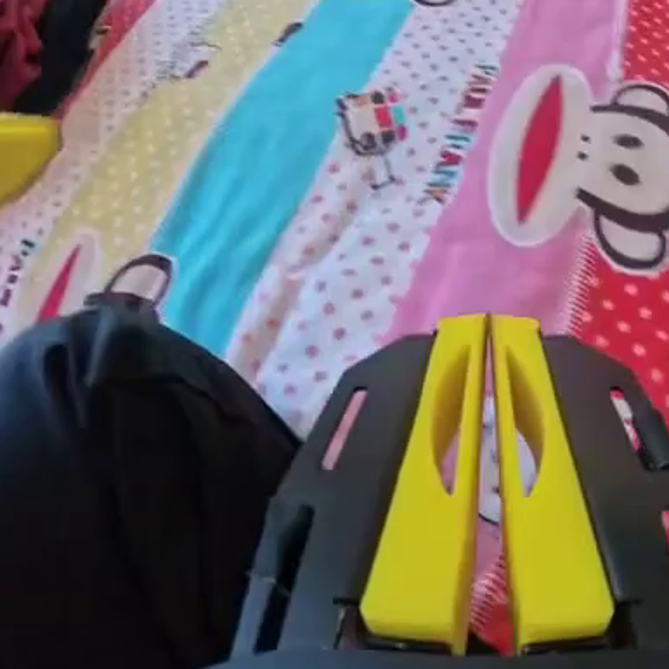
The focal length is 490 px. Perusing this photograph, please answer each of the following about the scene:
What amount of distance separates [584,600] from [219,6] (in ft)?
1.891

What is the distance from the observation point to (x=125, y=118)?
16.31 inches

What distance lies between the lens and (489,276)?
275mm

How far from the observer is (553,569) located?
0.059 metres

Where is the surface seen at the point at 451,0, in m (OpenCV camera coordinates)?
(0.091, -0.320, 0.394)

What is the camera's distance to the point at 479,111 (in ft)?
1.085

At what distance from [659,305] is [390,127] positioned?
0.750 feet

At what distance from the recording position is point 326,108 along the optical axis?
0.362 meters

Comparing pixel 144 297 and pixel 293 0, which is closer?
pixel 144 297

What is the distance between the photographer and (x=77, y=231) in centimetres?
37.3

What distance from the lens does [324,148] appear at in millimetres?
346

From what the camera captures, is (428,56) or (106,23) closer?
(428,56)

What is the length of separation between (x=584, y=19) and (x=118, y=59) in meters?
0.468

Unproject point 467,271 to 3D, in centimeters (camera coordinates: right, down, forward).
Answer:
(7.8, -3.8, 28.1)

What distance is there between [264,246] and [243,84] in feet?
0.560

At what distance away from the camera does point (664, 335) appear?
9.40 inches

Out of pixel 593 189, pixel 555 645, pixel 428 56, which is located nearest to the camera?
pixel 555 645

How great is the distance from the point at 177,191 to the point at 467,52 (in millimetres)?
258

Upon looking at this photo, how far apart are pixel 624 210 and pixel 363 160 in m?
0.185

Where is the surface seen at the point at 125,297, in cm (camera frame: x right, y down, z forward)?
(-14.7, -2.5, 33.6)

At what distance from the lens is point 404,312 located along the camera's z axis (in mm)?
283

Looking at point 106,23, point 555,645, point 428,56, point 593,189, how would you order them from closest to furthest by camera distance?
point 555,645, point 593,189, point 428,56, point 106,23

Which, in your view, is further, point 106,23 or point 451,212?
point 106,23
